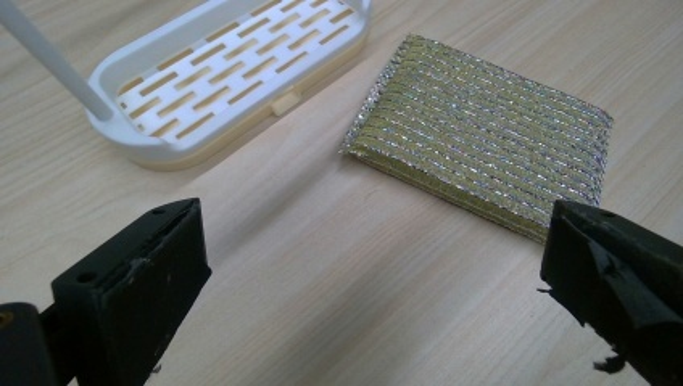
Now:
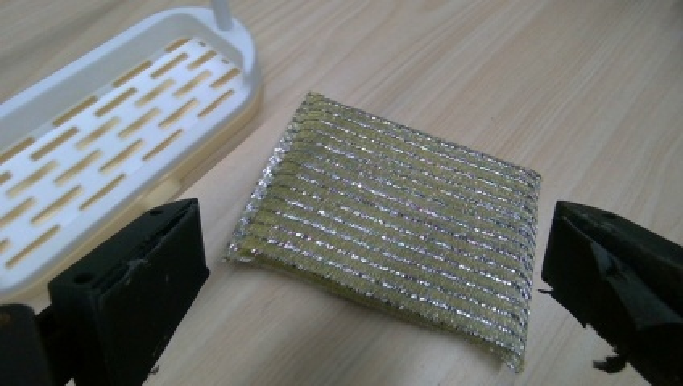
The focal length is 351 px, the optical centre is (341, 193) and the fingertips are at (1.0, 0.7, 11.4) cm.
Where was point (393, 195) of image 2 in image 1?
[482, 115]
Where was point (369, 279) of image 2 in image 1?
[461, 175]
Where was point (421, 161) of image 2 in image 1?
[507, 92]
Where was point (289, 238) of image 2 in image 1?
[395, 139]
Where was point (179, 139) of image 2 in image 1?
[304, 59]
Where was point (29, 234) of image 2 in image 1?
[192, 116]
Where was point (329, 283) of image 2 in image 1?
[426, 178]
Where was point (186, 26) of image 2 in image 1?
out of view
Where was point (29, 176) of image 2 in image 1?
[190, 76]
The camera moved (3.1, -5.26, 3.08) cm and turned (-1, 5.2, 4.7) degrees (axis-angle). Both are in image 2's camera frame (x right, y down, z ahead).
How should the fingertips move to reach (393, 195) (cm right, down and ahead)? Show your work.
In image 1: (482, 115)
Lens distortion: small
Corrected for the turn = (482, 115) rotated by (1, -5.2, -4.7) degrees = (440, 101)
Shift in y = 101 - 195 = -94 px
Pixels from centre = 101 - 193 = -92 px
Depth = (focal length * move down - pixels from centre * move ahead) / shift = (351 * (-5.26) - (-92) * 3.08) / (-94) = (-1846.26 - (-283.36)) / (-94) = -1562.9 / (-94) = 16.6 cm
Right of the camera = (x - centre x) * depth / focal length = (393 - 341) * 16.6 / 351 = 2.5 cm
Down from the camera = (y - centre y) * depth / focal length = (195 - 193) * 16.6 / 351 = 0.1 cm
Offset = (right, down, depth) - fingertips = (2.5, 0.1, 16.6) - (1.0, 0.7, 11.4) = (1.5, -0.6, 5.2) cm
Would the fingertips close on that exact spot? no
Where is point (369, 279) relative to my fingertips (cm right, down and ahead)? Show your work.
In image 1: (461, 175)
Lens distortion: small
Corrected for the turn = (461, 175) rotated by (1, -5.2, -4.7) degrees = (425, 161)
Shift in y = 161 - 279 = -118 px
Pixels from centre = 161 - 193 = -32 px
Depth = (focal length * move down - pixels from centre * move ahead) / shift = (351 * (-5.26) - (-32) * 3.08) / (-118) = (-1846.26 - (-98.56)) / (-118) = -1747.7 / (-118) = 14.8 cm
Right of the camera = (x - centre x) * depth / focal length = (369 - 341) * 14.8 / 351 = 1.2 cm
Down from the camera = (y - centre y) * depth / focal length = (279 - 193) * 14.8 / 351 = 3.6 cm
Offset = (right, down, depth) - fingertips = (1.2, 3.6, 14.8) - (1.0, 0.7, 11.4) = (0.2, 2.9, 3.4) cm
Would the fingertips close on that exact spot? no
